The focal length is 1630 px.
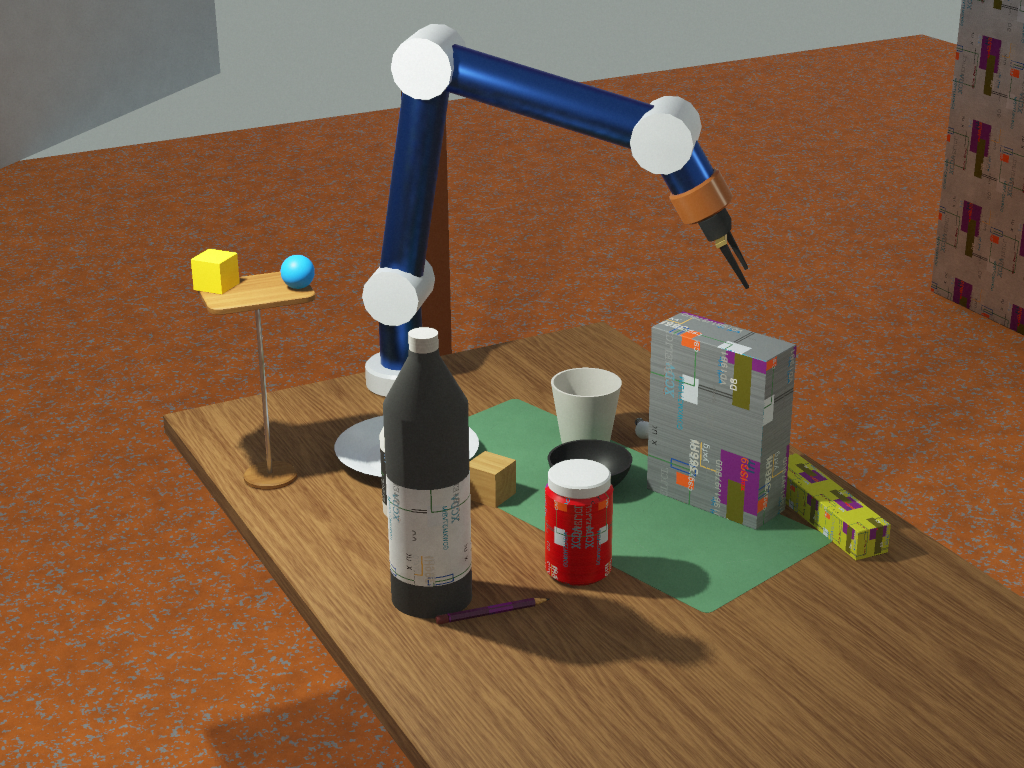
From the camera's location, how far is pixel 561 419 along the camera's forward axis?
207.5 cm

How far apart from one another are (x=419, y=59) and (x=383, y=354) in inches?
16.64

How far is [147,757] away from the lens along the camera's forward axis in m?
2.816

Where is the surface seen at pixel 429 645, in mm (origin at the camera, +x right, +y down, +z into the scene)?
(-85, 271, 1685)

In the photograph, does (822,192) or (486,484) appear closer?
(486,484)

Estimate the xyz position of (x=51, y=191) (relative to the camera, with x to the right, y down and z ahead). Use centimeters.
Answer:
(-161.9, -67.7, 572.0)

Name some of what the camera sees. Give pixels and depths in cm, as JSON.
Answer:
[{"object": "bottle", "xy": [428, 484], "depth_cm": 166.4}, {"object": "box", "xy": [835, 511], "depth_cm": 186.0}]

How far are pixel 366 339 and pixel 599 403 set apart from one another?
8.211 feet

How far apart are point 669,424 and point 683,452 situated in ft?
0.122

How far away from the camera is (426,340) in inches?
64.15

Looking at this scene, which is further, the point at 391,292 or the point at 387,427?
the point at 391,292

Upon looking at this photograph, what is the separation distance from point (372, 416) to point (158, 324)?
100.72 inches

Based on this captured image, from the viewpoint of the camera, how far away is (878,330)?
4.520 m

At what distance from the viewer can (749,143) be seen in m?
6.195

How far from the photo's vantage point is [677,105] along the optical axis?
79.74 inches

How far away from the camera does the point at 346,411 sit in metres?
2.197

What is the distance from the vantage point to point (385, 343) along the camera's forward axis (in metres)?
2.225

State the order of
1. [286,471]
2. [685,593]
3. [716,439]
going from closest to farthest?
[685,593], [716,439], [286,471]
